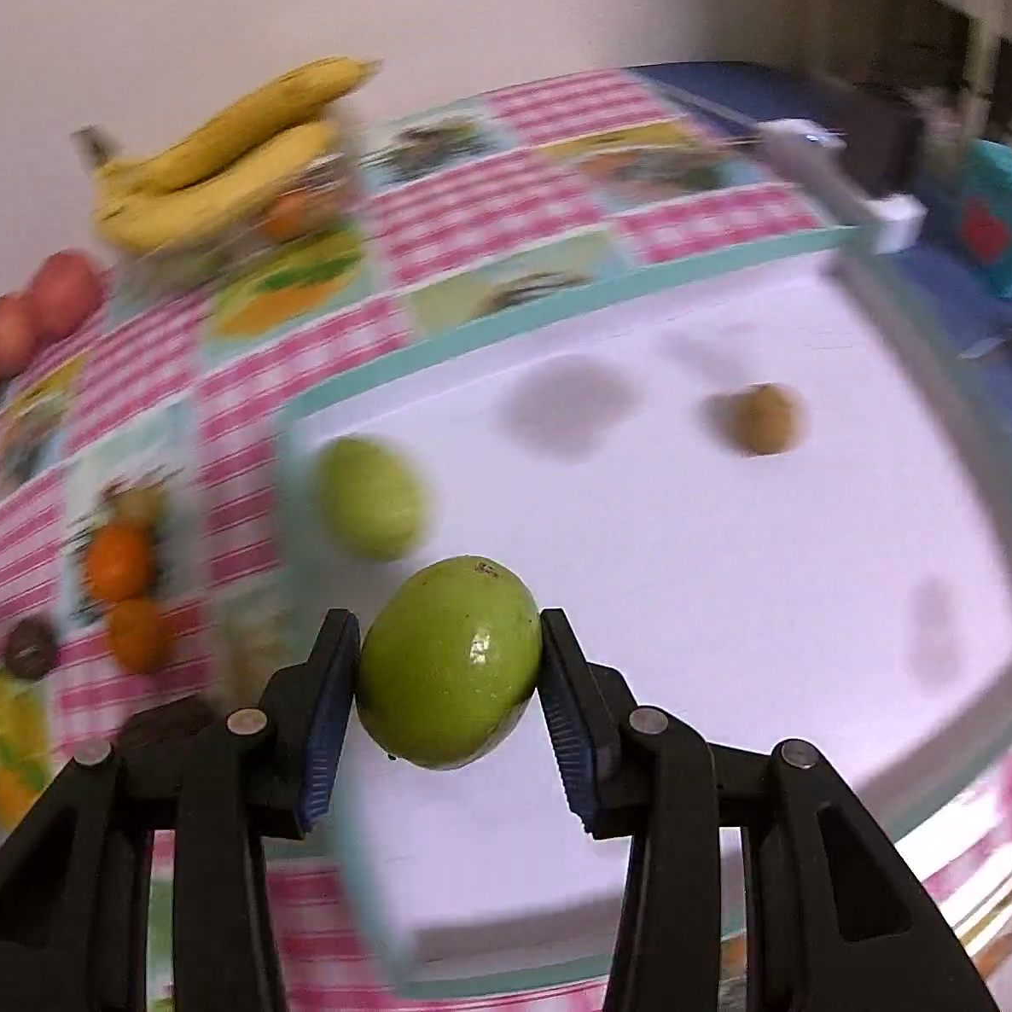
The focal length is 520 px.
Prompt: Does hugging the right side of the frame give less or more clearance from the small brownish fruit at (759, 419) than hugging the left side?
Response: less

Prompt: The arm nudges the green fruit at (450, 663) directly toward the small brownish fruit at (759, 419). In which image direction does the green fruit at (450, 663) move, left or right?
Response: right

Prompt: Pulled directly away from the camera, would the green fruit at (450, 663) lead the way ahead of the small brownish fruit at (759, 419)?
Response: no

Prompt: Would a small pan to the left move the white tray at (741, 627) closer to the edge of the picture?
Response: yes

